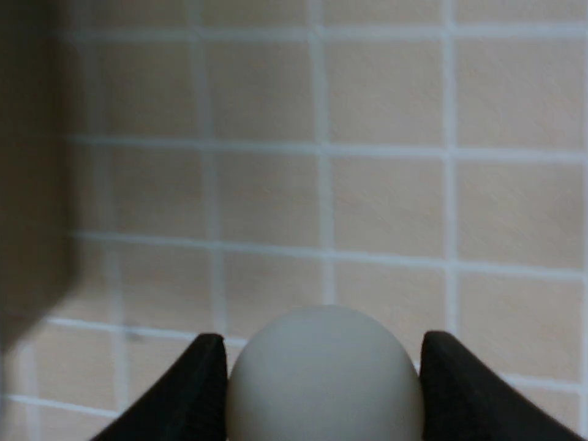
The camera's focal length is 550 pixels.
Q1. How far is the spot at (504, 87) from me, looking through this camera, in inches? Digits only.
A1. 7.9

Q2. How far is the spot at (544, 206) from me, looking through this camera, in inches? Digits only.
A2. 8.0

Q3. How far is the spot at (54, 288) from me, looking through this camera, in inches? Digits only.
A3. 9.5

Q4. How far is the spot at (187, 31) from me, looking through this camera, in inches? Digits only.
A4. 8.9

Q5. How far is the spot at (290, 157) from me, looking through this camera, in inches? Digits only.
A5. 8.8

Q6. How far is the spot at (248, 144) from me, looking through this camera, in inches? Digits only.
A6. 8.9

